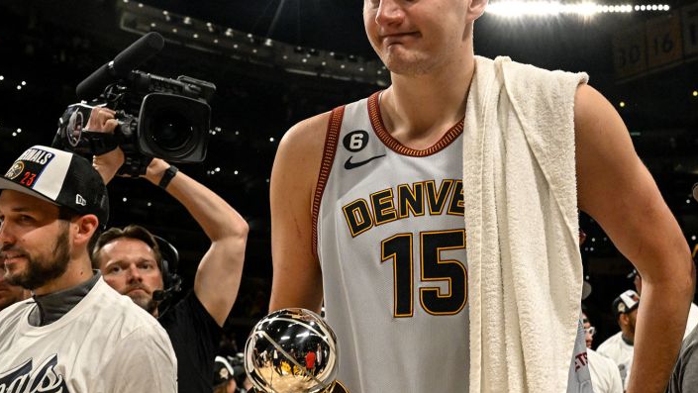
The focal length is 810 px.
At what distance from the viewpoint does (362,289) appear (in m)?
1.65

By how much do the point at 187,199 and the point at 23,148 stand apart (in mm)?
11077

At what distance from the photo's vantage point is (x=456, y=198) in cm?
163

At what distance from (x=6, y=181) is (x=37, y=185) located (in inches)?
3.7

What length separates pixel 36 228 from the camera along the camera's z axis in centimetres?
266

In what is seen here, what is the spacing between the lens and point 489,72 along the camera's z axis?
1737 millimetres

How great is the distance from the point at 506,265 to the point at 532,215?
12cm

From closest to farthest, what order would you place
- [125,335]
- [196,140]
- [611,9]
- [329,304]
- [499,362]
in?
[499,362] → [329,304] → [125,335] → [196,140] → [611,9]

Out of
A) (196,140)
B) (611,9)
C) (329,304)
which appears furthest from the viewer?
(611,9)

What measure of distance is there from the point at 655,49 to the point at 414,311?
50.0ft

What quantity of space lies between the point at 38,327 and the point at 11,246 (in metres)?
0.27

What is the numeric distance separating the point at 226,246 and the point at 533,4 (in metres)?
14.0

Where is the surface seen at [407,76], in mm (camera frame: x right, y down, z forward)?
(124, -251, 1711)

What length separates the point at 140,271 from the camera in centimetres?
348

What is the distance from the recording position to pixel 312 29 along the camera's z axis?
18152 mm

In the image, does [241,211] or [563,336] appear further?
[241,211]

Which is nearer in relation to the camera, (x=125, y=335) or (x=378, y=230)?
(x=378, y=230)

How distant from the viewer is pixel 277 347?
127cm

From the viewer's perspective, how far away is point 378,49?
1706 mm

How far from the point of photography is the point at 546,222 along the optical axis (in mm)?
1601

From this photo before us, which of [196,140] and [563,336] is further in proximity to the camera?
[196,140]

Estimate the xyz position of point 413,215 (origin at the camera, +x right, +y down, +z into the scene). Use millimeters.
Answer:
(132, 39, 1650)

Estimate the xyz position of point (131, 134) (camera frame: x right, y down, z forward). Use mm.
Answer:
(-744, -213, 2905)
